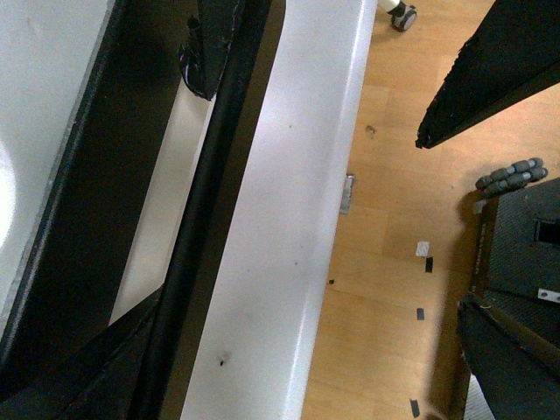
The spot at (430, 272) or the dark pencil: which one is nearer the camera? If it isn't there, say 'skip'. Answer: skip
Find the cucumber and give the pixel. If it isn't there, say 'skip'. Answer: skip
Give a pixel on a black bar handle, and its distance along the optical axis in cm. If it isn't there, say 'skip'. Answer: (194, 246), 7.7 cm
